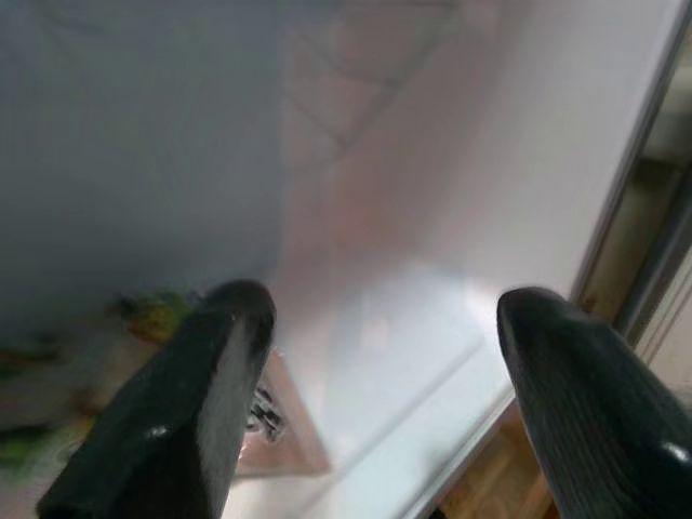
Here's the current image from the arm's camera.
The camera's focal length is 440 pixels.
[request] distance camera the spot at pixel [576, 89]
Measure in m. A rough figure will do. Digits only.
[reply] 0.23
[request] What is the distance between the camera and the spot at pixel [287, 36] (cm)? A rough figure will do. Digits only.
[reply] 28
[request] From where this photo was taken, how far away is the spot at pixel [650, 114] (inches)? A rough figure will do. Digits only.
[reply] 8
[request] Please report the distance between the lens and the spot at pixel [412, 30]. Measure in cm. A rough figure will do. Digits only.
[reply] 27
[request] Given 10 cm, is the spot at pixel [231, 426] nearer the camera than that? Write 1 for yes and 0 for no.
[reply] 1
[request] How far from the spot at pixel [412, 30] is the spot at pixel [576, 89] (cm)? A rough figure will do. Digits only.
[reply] 10
